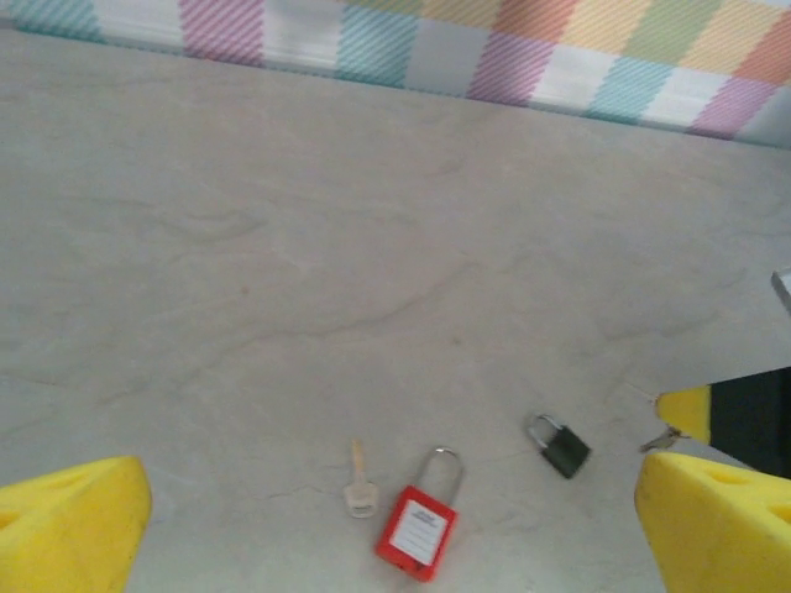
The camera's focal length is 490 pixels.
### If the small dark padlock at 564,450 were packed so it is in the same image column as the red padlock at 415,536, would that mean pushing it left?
yes

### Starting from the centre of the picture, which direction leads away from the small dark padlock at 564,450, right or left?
left

